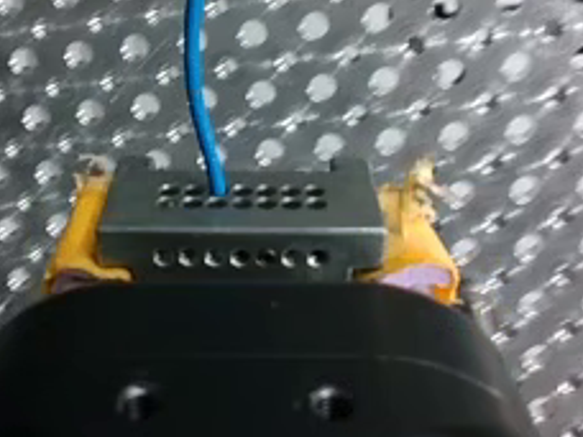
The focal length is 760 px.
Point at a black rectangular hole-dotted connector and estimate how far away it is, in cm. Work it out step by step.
Pixel: (295, 228)
Edges: (103, 219), (382, 219)
Apparent size = 382 − 103 = 279 px
Actual size ≈ 4.3 cm
Distance from the camera = focal length × actual size ÷ apparent size = 760 × 4.3 ÷ 279 = 11.7 cm
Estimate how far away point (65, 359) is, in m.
0.078
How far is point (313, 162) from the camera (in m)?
0.256
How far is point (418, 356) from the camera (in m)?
0.078
